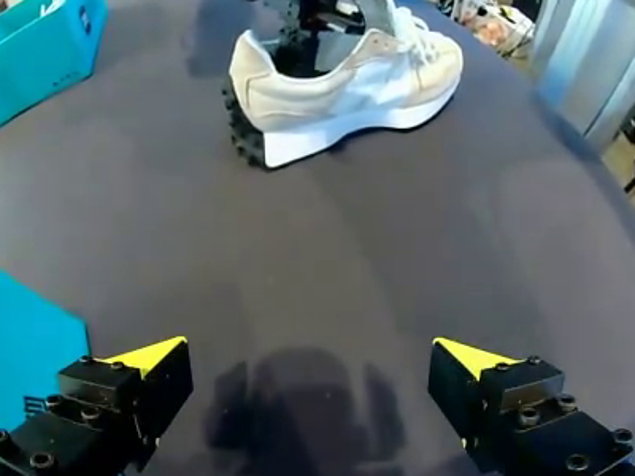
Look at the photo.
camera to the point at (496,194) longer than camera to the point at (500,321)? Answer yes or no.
Yes.
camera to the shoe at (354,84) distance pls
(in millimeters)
268 millimeters.
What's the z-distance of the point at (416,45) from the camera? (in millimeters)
279 millimeters.
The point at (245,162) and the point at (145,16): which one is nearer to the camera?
The point at (245,162).
